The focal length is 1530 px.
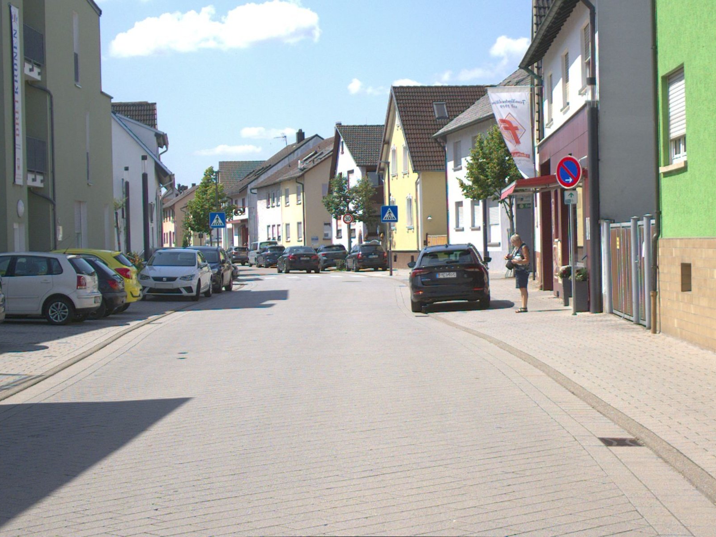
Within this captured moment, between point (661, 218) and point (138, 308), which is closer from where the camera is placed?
point (661, 218)

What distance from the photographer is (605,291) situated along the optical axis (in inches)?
1149

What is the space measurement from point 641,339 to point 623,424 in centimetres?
922

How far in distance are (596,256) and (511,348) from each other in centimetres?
1040

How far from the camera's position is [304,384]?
17063 millimetres

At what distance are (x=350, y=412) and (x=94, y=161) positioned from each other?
35.4m

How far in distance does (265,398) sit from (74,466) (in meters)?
4.58

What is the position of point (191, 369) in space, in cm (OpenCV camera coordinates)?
(-214, 129, 1978)

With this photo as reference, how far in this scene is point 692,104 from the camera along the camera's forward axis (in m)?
21.3

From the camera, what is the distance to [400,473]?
1041 cm

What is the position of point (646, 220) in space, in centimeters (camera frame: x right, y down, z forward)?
(550, -90, 2921)

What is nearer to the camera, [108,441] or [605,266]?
[108,441]

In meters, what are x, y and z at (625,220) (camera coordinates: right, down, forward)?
(5.10, -0.90, 29.19)

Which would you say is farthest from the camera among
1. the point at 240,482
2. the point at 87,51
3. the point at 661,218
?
the point at 87,51

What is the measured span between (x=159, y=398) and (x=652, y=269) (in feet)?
36.8

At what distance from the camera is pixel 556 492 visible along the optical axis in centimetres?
964

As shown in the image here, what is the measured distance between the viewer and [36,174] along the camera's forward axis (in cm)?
4092

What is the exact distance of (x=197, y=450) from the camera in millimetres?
11820

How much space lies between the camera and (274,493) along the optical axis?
9.56 metres

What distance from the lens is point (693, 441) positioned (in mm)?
11811

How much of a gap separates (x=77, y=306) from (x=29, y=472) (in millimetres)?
20039

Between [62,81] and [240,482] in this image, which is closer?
[240,482]

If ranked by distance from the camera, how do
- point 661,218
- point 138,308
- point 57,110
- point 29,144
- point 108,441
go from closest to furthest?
point 108,441 < point 661,218 < point 138,308 < point 29,144 < point 57,110
